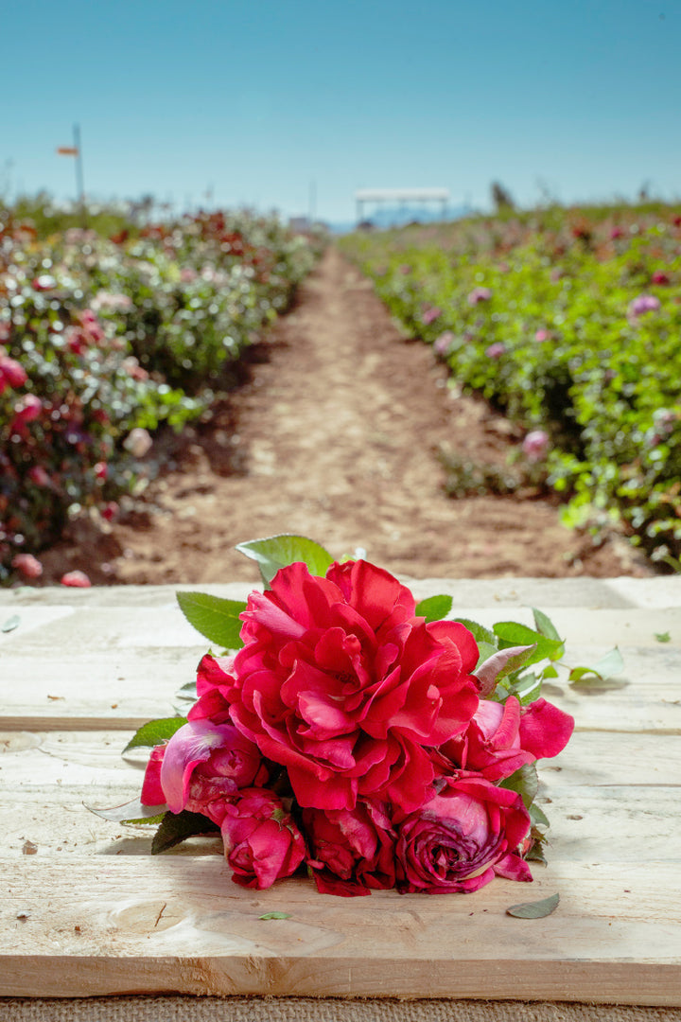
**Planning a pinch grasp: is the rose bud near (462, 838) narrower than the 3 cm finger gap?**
no

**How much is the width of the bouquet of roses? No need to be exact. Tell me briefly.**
17 cm

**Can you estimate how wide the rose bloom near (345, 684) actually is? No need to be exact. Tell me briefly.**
It measures about 11 cm.

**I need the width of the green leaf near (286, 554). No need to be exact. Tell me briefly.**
About 3 cm.

